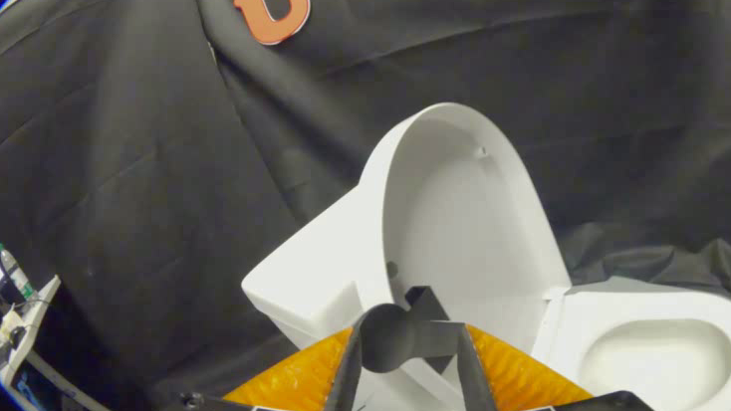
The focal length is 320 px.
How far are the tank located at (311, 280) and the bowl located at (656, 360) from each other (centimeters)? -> Around 53 centimeters.
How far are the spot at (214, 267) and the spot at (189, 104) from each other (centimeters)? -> Around 72 centimeters.
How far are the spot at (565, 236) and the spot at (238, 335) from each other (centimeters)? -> Around 136 centimeters.
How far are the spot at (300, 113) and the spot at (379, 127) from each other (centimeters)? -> Around 29 centimeters.
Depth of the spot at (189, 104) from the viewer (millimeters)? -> Around 1023 millimeters.
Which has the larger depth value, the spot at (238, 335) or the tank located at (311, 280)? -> The spot at (238, 335).
